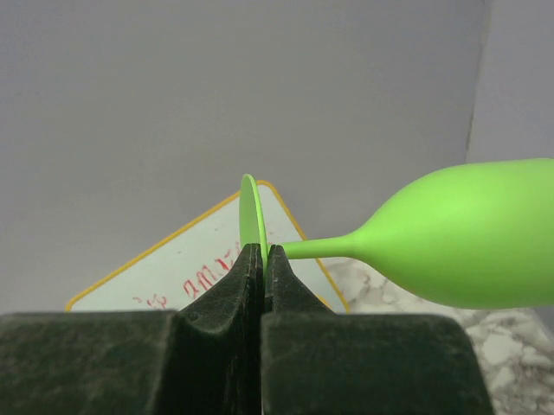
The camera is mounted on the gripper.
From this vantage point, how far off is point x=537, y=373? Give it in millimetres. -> 475 millimetres
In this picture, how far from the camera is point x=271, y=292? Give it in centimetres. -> 9.1 centimetres
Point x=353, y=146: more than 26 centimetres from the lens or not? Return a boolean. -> true
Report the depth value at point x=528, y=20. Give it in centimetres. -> 41.0 centimetres
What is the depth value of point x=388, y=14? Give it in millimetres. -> 444 millimetres
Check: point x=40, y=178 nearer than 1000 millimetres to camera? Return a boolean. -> true
